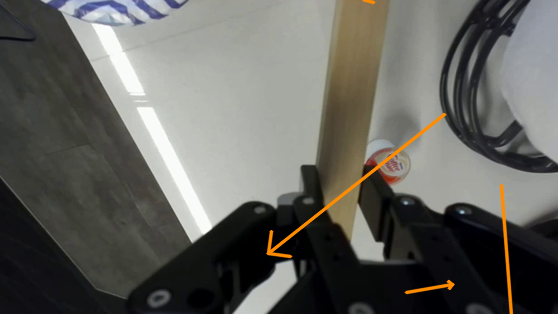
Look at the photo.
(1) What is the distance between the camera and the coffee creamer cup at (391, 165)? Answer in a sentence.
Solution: The estimated depth of the coffee creamer cup at (391, 165) from the camera is 25.8 cm.
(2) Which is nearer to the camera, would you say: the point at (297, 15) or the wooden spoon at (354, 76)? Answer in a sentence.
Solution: In the comparison between the point at (297, 15) and the wooden spoon at (354, 76), the closer to the camera is the wooden spoon at (354, 76).
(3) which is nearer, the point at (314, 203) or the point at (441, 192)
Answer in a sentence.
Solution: Between the point at (314, 203) and the point at (441, 192), the one more in the foreground is the point at (314, 203).
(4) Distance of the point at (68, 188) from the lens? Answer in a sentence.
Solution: The range from the camera to the point at (68, 188) is 135.7 cm.
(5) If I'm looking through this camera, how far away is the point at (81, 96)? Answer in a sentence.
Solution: The point at (81, 96) lies at roughly 115.6 cm from the camera.
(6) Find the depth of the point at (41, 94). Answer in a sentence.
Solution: The distance between the lens and the point at (41, 94) is 115.1 cm.
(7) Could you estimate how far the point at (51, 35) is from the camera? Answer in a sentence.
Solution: Measured from the camera, the point at (51, 35) is 105.6 cm away.
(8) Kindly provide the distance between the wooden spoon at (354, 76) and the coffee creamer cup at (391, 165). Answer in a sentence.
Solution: The straight-line distance between the wooden spoon at (354, 76) and the coffee creamer cup at (391, 165) is 13.2 cm.
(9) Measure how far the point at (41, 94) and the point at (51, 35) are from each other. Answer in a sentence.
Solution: The 3D distance between the point at (41, 94) and the point at (51, 35) comes to 21.8 cm.
